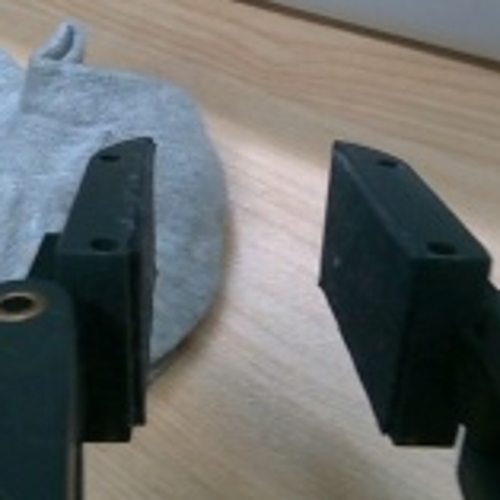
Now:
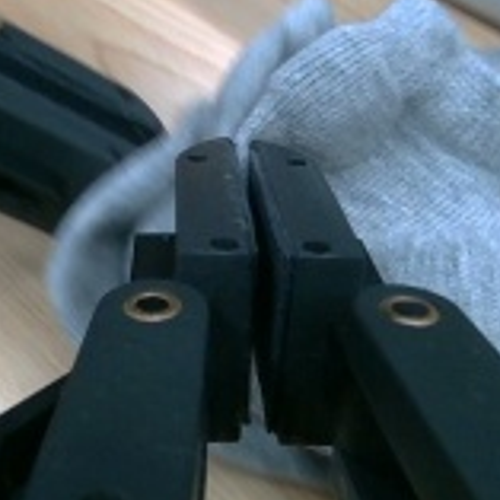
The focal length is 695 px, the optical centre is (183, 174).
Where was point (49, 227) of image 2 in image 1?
moved
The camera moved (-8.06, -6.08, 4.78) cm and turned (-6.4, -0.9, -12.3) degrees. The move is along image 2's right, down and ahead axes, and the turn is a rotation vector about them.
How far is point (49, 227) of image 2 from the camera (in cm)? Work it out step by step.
Match in image 1: it moved, so can't triangulate
Depth by eye ≈ 13.2 cm
